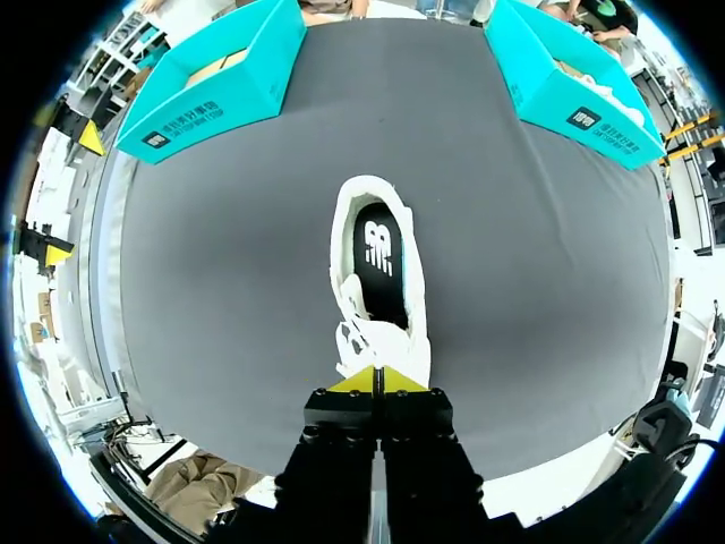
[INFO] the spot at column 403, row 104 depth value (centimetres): 29
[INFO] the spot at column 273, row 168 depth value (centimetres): 30
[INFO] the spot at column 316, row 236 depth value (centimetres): 30
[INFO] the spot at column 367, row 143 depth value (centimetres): 29
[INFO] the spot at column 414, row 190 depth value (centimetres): 29
